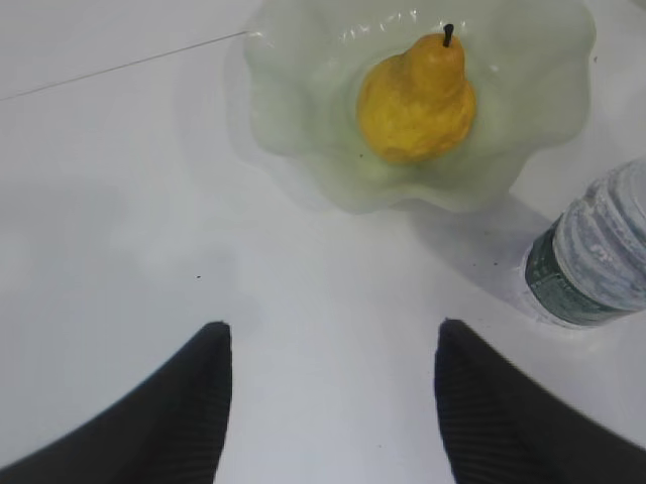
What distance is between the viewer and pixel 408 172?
1.110 ft

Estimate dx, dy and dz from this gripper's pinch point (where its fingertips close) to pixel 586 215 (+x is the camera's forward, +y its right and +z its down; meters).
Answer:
(0.084, 0.106, -0.036)

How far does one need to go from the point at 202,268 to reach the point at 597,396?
0.837 ft

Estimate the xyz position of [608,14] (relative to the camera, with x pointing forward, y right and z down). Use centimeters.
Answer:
(36.7, 20.9, -15.6)

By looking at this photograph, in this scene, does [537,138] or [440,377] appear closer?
[440,377]

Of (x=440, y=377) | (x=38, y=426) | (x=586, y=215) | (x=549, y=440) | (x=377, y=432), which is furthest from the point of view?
(x=38, y=426)

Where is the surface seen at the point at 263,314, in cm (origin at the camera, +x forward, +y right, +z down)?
(32.5, -3.9, 5.8)

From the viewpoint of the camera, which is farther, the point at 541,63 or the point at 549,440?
the point at 541,63

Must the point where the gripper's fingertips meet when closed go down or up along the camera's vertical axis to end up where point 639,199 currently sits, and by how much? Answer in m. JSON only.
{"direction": "up", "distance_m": 0.041}

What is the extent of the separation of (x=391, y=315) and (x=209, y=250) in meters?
0.132

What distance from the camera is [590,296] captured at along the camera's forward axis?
0.731 ft

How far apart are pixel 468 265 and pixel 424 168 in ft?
0.234

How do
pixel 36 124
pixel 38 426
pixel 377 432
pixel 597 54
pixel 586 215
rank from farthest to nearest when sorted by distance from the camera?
pixel 36 124
pixel 597 54
pixel 38 426
pixel 377 432
pixel 586 215

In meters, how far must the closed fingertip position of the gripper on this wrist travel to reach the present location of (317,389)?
0.198

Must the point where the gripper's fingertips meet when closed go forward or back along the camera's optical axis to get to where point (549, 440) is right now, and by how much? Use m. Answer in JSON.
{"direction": "back", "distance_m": 0.050}

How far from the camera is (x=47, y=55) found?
1.383 feet

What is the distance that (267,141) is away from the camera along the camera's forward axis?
0.313m

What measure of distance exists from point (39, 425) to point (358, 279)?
0.225m

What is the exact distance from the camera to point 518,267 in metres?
0.314

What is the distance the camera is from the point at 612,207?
0.191 metres

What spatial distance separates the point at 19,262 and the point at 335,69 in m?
0.271

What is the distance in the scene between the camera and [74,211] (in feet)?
1.213

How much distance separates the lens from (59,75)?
0.413 metres

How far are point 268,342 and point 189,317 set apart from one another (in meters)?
0.058

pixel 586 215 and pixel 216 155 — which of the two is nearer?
pixel 586 215

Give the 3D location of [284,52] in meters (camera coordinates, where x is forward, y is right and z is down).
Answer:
(0.348, -0.028, -0.121)

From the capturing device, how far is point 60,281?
1.157 feet
